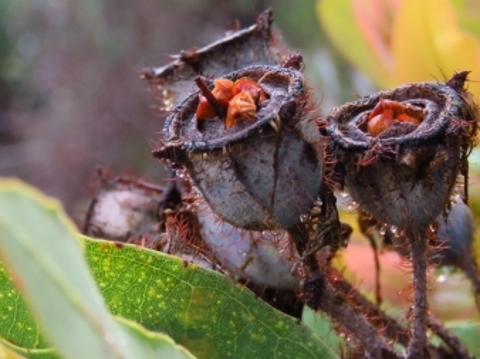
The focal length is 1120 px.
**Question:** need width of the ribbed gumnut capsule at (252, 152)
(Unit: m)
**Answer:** 0.016 m.

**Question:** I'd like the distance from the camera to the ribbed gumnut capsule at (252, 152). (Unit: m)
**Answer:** 0.110 m.

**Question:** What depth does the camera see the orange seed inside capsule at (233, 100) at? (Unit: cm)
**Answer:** 11.2 cm.

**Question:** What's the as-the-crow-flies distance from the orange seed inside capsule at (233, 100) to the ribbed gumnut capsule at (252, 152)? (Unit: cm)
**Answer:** 0.6 cm.

